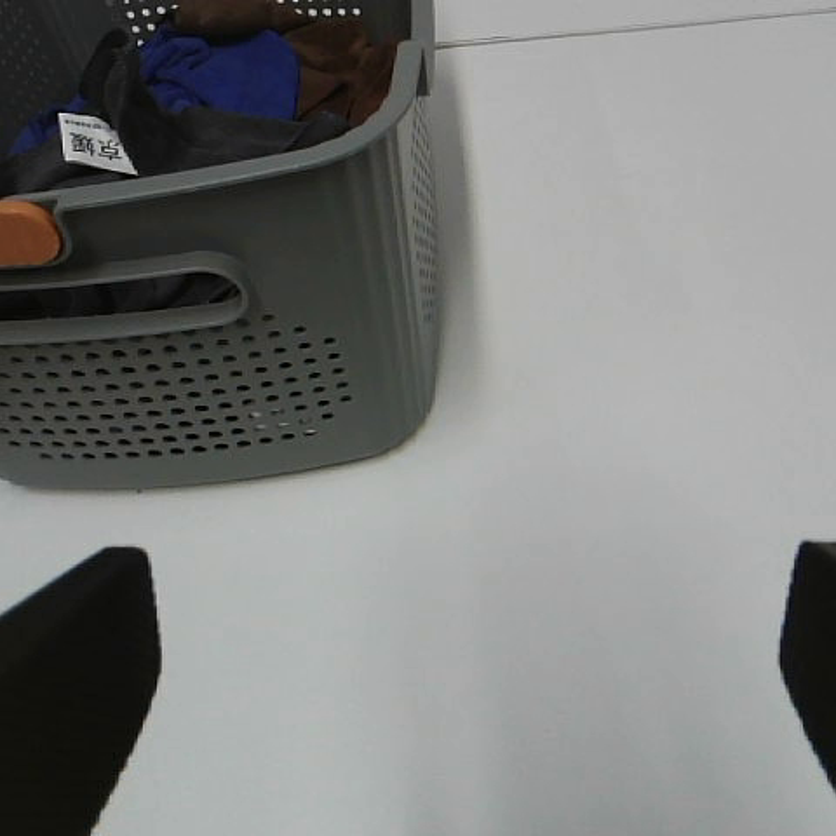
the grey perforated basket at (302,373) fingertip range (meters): 0.261
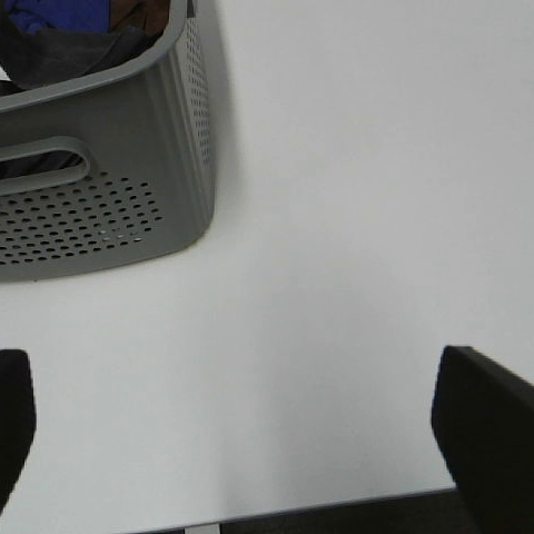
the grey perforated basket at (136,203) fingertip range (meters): 0.266
